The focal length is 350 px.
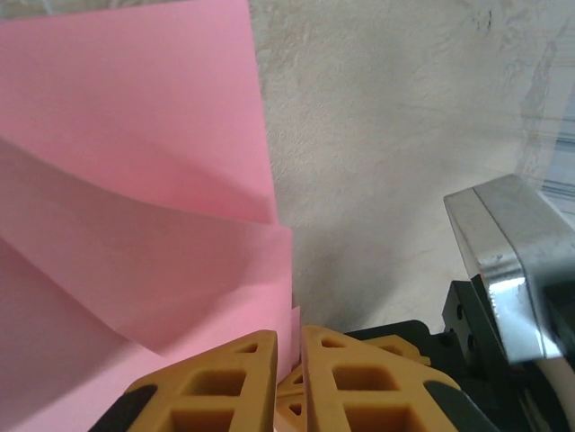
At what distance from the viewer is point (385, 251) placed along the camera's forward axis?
0.188 meters

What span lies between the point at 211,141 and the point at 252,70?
0.075ft

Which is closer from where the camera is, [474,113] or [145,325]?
[145,325]

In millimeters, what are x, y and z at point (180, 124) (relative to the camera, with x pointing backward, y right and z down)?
(-83, -25, -21)

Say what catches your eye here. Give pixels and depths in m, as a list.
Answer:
- paper plane [135, 180]: 0.079 m

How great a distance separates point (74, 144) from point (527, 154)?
436 mm

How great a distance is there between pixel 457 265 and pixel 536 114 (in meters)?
0.189

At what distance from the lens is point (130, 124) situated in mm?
75

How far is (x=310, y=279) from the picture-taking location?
0.143 meters

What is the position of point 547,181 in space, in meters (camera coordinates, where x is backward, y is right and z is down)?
(-0.539, 0.410, -0.050)

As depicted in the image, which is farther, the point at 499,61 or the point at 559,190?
the point at 559,190

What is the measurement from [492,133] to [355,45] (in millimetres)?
196

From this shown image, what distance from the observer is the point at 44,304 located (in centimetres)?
7.2

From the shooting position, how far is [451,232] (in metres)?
0.260

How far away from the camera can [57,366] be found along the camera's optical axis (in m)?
0.077

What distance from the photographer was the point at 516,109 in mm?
291

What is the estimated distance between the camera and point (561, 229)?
3.34 inches

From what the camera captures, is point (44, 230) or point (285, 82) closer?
point (44, 230)
